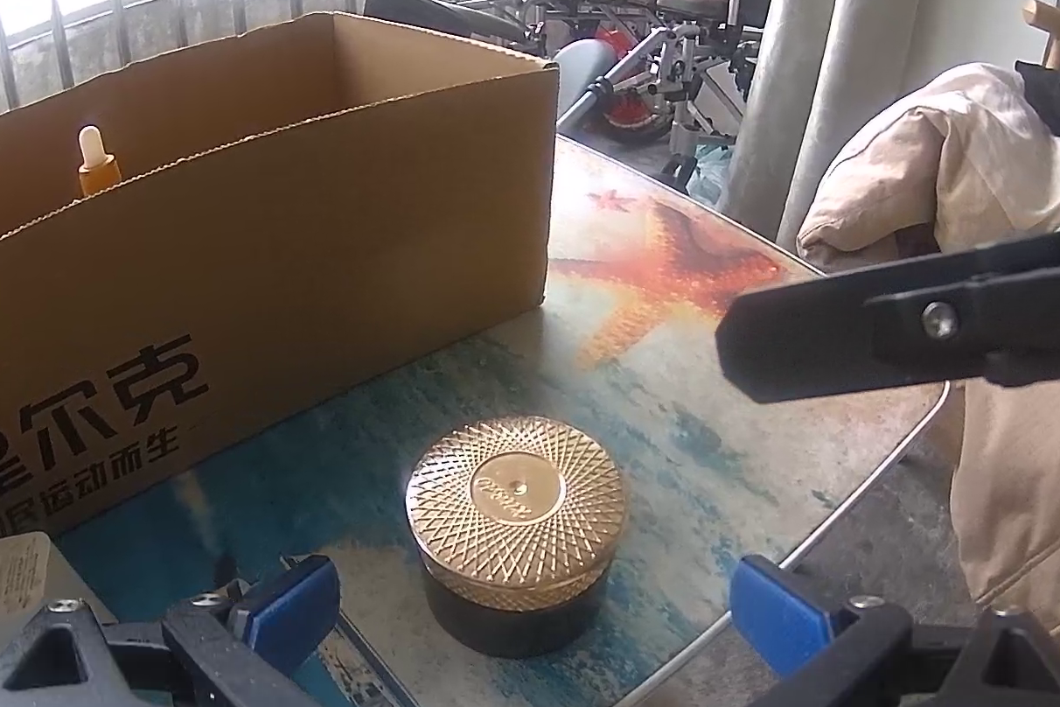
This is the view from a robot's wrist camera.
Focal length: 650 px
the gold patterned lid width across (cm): 5.6
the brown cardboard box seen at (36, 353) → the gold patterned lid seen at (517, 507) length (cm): 15.1
